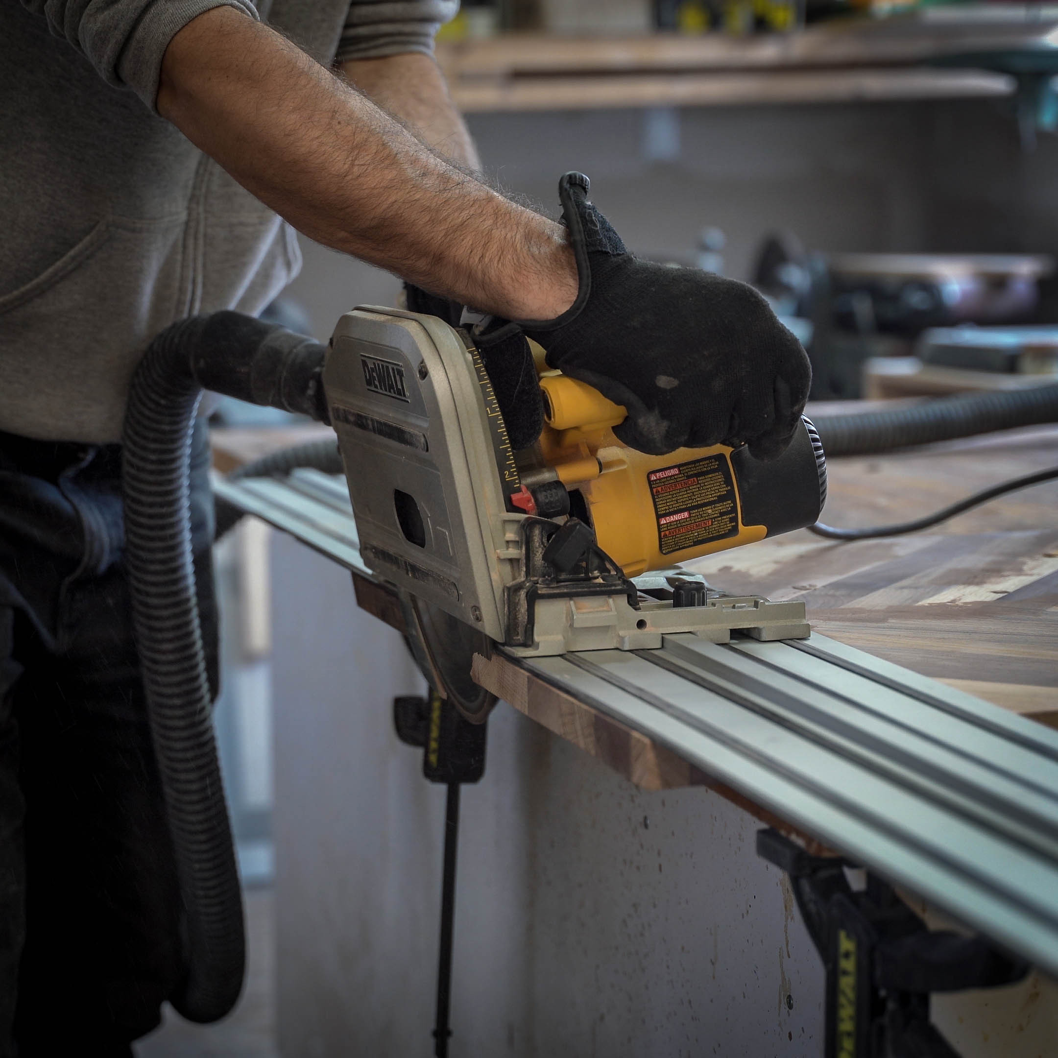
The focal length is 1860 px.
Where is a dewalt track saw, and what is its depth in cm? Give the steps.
Position in the image: (540, 510)
Endpoints: (332, 421), (802, 603)
Apparent span = √((802 - 332)² + (603 - 421)²) = 504 px
Physical span ≈ 27.1 cm
Depth = focal length × physical span / apparent span = 1860 × 27.1 / 504 = 100.0 cm
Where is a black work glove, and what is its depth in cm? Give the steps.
Position in the image: (670, 344)
Endpoints: (559, 195), (794, 430)
Apparent span = √((794 - 559)² + (430 - 195)²) = 332 px
Physical span ≈ 17.1 cm
Depth = focal length × physical span / apparent span = 1860 × 17.1 / 332 = 95.8 cm
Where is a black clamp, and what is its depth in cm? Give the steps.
Position in the image: (441, 738)
Endpoints: (394, 698), (480, 777)
Apparent span = √((480 - 394)² + (777 - 698)²) = 117 px
Physical span ≈ 7.6 cm
Depth = focal length × physical span / apparent span = 1860 × 7.6 / 117 = 120.8 cm
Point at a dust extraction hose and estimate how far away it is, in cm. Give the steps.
Position in the image: (175, 613)
Endpoints: (190, 1016), (201, 318)
Apparent span = √((201 - 190)² + (1016 - 318)²) = 698 px
Physical span ≈ 44.5 cm
Depth = focal length × physical span / apparent span = 1860 × 44.5 / 698 = 118.6 cm
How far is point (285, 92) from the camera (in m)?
0.934
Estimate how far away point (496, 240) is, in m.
0.954
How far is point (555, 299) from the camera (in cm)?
95.6
